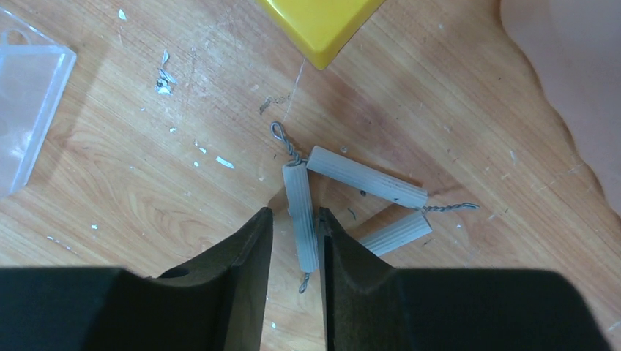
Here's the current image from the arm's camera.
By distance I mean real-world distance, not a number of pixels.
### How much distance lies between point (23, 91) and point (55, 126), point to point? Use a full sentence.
Between point (23, 91) and point (55, 126), the distance is 1.7 centimetres.

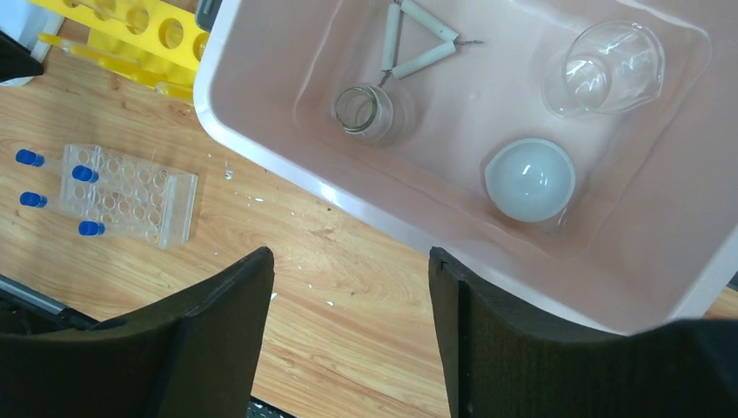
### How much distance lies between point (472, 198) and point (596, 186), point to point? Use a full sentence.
Between point (472, 198) and point (596, 186), the distance is 9.8 centimetres.

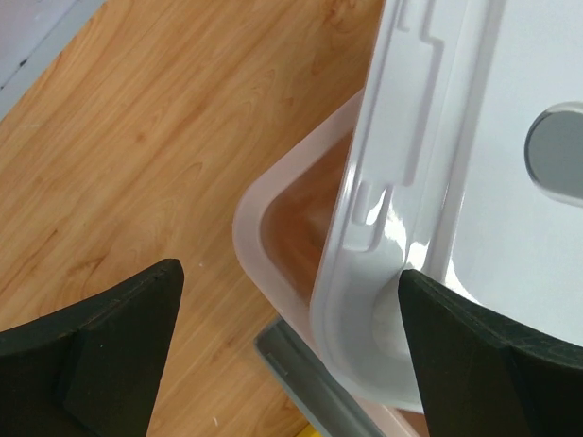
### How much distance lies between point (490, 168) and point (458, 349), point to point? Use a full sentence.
Between point (490, 168) and point (458, 349), the distance is 8.7 centimetres.

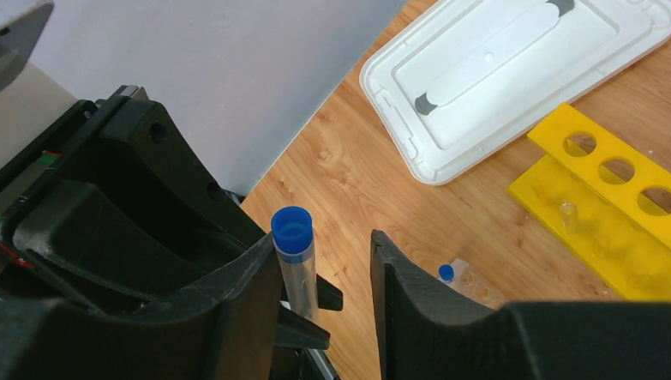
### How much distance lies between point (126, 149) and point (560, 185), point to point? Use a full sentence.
Between point (126, 149) and point (560, 185), the distance is 36.4 centimetres.

